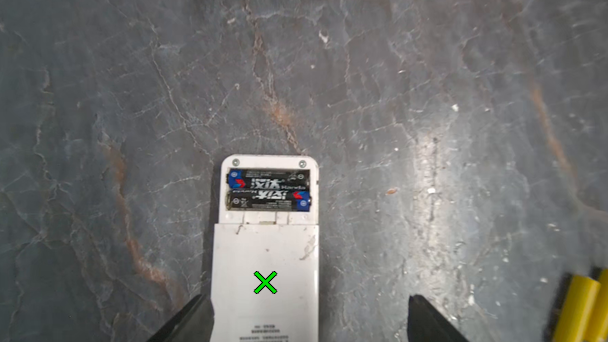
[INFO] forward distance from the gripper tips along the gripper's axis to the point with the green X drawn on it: 0.022 m
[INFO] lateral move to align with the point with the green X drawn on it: left 0.021 m
